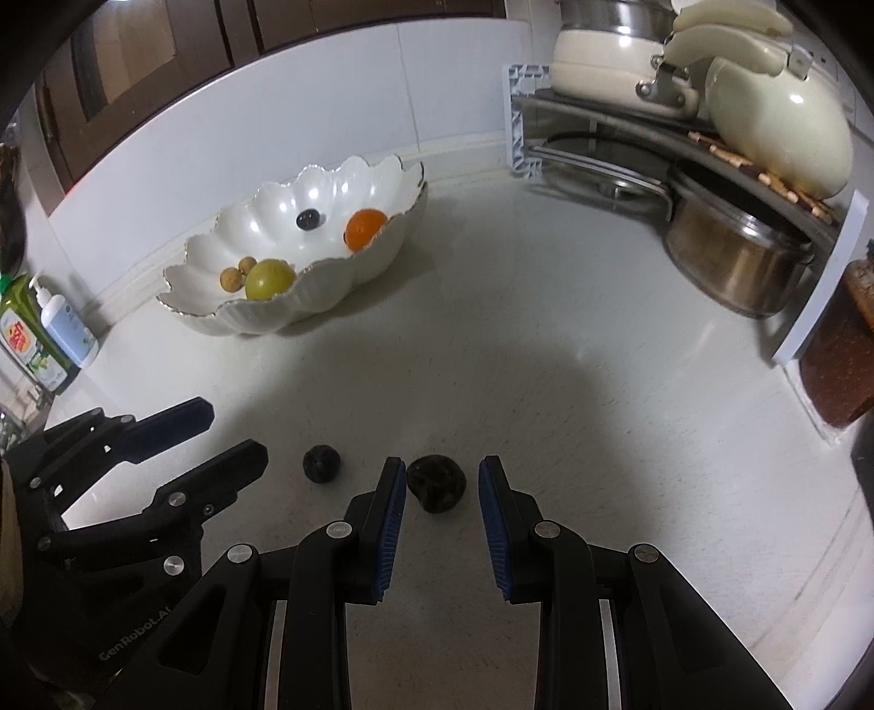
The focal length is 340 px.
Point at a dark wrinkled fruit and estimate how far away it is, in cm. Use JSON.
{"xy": [436, 483], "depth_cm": 15.2}
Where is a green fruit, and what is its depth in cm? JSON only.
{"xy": [269, 279], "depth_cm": 23.8}
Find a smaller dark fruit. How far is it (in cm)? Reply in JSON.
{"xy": [322, 462], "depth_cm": 17.3}
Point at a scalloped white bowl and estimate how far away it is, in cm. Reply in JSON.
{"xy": [306, 306], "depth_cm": 22.1}
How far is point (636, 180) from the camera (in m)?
0.25
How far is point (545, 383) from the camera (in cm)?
20.3
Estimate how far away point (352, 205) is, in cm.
35.5
